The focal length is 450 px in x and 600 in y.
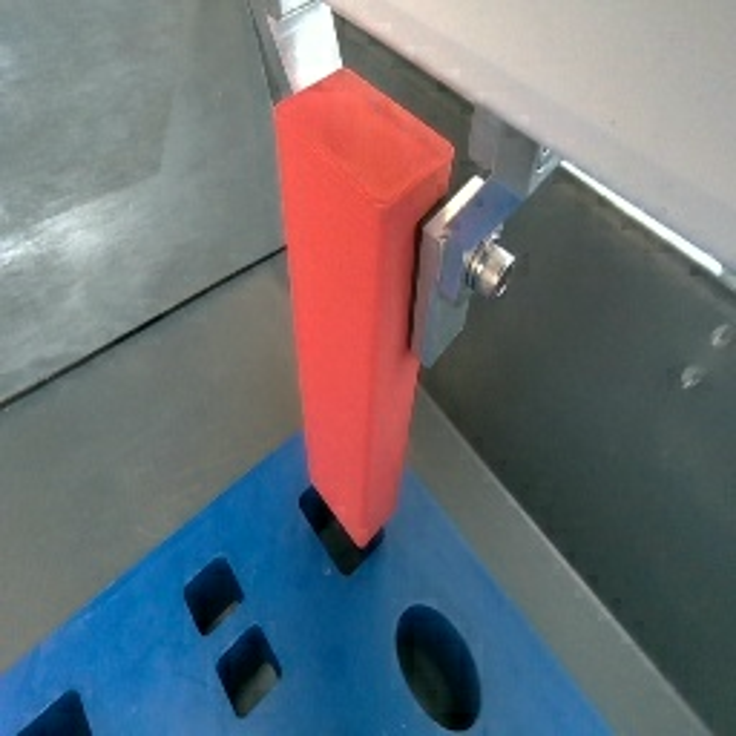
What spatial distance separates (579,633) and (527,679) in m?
0.081

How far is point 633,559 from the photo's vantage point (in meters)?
0.256

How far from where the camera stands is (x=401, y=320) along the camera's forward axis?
13.3 centimetres

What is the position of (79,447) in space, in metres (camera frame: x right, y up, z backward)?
(-0.193, -0.041, -0.306)

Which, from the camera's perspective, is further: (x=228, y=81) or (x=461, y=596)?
(x=228, y=81)

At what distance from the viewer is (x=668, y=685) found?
0.828ft

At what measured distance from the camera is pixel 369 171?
0.106 meters

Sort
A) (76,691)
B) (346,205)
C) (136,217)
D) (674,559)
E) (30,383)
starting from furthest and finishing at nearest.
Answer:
(136,217) → (30,383) → (674,559) → (76,691) → (346,205)

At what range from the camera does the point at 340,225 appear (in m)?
0.117

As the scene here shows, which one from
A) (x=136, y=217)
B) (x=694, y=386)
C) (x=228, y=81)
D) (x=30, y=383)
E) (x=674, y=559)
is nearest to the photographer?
(x=694, y=386)

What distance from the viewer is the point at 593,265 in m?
0.242

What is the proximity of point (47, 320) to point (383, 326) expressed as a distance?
312mm

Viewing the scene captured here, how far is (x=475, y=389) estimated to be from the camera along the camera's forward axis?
0.314 meters

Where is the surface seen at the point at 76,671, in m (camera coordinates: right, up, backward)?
(-0.124, -0.100, -0.195)

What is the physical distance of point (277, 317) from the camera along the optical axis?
37.8 centimetres

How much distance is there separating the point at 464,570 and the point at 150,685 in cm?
15.1

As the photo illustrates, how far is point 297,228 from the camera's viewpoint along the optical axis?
0.133 meters

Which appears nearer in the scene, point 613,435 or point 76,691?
point 76,691

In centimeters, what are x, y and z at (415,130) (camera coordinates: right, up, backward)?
(1.4, 4.5, -11.2)

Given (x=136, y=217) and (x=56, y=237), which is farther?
(x=136, y=217)

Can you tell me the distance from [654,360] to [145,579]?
0.268 meters

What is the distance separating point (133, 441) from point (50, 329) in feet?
0.314

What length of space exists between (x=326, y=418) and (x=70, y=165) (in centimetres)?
29.3
